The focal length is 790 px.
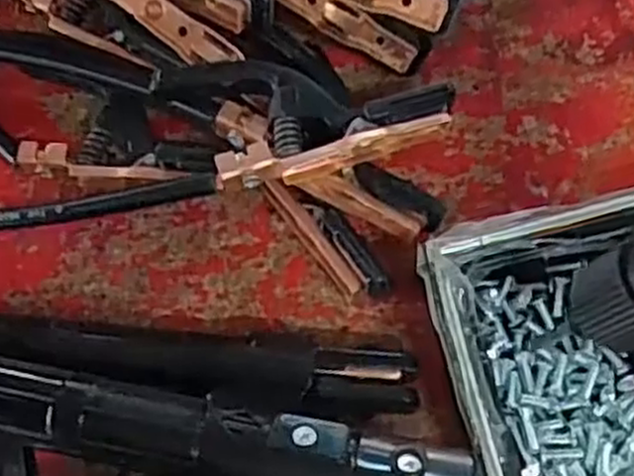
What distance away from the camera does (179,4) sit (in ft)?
1.095

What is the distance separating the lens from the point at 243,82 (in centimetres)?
32.1

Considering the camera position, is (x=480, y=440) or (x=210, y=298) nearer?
(x=480, y=440)

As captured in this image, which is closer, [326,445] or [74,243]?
[326,445]

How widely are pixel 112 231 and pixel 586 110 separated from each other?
22.1 centimetres

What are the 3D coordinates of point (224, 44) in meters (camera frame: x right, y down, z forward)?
(-0.039, -0.082, 0.336)

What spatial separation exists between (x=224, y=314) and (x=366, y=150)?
0.093m

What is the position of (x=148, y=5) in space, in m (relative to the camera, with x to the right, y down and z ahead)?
(-0.071, -0.097, 0.333)

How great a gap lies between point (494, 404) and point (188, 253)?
14.4 cm

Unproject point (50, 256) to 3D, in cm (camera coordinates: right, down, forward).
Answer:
(-11.7, 0.8, 35.1)

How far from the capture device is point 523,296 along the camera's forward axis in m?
0.318

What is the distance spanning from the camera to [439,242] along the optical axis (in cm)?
30.0

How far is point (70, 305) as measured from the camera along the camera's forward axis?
13.43 inches

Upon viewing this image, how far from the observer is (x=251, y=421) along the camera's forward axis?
0.266 meters

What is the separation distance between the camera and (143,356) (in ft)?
0.997

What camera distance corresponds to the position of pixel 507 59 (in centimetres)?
36.7

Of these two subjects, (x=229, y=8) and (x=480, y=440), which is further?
(x=229, y=8)

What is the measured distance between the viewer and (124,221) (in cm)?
35.2

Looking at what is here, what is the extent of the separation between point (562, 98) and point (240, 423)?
21.0cm

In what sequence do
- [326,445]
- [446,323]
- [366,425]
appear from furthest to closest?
1. [366,425]
2. [446,323]
3. [326,445]

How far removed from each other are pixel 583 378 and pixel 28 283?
0.236m

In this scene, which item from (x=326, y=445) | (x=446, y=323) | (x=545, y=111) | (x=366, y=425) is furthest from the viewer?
(x=545, y=111)

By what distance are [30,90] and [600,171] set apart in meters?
0.264
